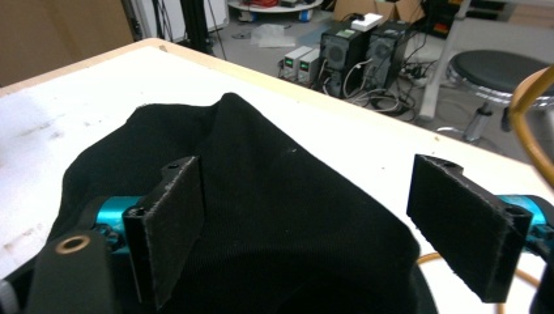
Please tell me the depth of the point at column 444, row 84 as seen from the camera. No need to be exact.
166 cm
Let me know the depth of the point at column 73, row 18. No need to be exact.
152 cm
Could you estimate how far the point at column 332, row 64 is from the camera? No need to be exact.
152 cm
